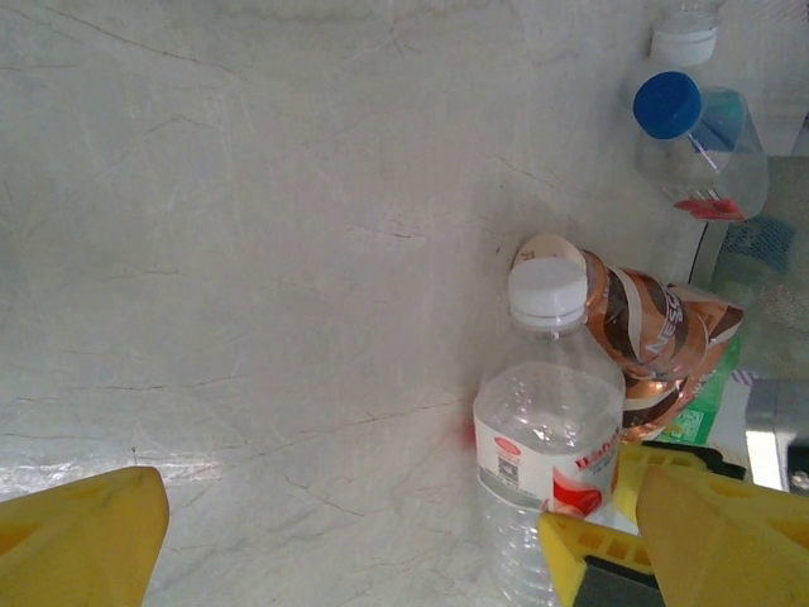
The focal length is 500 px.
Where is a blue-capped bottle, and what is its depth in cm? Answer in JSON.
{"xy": [689, 127], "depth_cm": 26.1}
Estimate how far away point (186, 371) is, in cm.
15.0
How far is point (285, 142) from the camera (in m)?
0.151
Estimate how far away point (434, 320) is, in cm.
22.4
